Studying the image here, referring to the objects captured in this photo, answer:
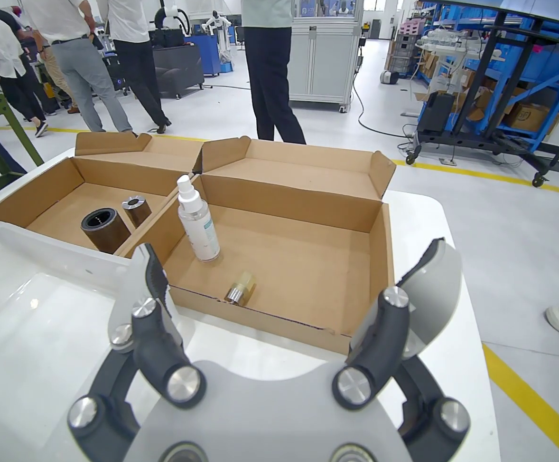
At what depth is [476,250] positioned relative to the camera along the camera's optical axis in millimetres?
1124

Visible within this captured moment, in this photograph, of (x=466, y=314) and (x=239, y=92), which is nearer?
(x=466, y=314)

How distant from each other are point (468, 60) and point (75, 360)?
3.128 m

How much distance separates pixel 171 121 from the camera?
239.1 centimetres

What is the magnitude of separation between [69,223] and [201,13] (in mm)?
4869

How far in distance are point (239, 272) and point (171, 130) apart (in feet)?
7.801

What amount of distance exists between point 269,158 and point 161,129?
7.041 ft

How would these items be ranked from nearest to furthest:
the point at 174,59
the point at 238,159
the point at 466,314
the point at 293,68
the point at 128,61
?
the point at 466,314, the point at 238,159, the point at 128,61, the point at 293,68, the point at 174,59

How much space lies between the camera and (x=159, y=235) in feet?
1.089

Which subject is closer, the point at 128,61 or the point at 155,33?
the point at 128,61

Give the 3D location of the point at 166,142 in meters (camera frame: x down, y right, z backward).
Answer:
(-0.256, -0.332, -0.647)

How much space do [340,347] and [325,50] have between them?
9.384 ft

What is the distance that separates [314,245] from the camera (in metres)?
0.373

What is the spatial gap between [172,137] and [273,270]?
2.247 meters

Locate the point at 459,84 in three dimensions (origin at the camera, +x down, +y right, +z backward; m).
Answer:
(-1.289, 1.590, -1.867)

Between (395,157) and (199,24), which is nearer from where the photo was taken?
(395,157)

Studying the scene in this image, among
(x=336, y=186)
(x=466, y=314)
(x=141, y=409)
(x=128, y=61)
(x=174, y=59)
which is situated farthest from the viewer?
(x=174, y=59)

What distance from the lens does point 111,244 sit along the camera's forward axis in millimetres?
332

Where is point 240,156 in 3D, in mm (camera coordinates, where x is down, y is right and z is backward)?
(-179, -98, -545)

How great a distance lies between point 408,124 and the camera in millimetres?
2339

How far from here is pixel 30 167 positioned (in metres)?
1.786

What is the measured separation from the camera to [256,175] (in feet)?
1.365

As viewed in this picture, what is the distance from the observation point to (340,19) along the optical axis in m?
2.102
